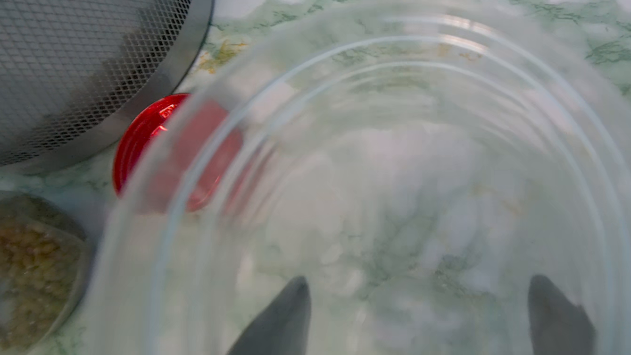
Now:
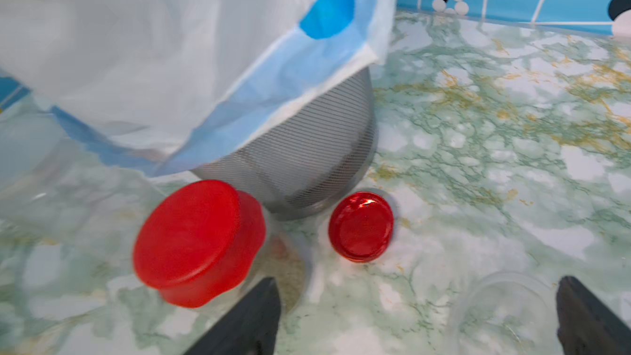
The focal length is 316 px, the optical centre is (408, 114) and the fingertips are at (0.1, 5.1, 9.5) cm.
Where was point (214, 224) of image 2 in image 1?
out of view
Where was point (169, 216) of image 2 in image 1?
out of view
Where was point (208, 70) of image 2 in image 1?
out of view
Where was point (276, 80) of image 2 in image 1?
out of view
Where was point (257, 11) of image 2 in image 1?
out of view
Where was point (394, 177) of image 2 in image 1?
[244, 60]
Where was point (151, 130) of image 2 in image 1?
out of view
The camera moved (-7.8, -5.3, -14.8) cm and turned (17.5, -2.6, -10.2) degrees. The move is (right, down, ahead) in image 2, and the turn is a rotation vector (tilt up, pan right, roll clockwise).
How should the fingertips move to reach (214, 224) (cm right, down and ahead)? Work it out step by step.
Match in image 1: out of view, so can't triangulate
Estimated depth ≈ 20.1 cm
Right of the camera ≈ -12.5 cm
Down from the camera ≈ 6.5 cm
Offset = (right, down, depth) - fingertips = (-12.5, 6.5, 20.1) - (0.1, 5.1, 9.5) = (-12.6, 1.4, 10.6) cm
If I closed now, would that point be between the fingertips? no
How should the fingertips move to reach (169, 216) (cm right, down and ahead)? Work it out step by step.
Match in image 1: out of view, so can't triangulate
Estimated depth ≈ 20.4 cm
Right of the camera ≈ -15.6 cm
Down from the camera ≈ 6.1 cm
Offset = (right, down, depth) - fingertips = (-15.6, 6.1, 20.4) - (0.1, 5.1, 9.5) = (-15.7, 1.0, 10.9) cm
If I closed now, would that point be between the fingertips? no
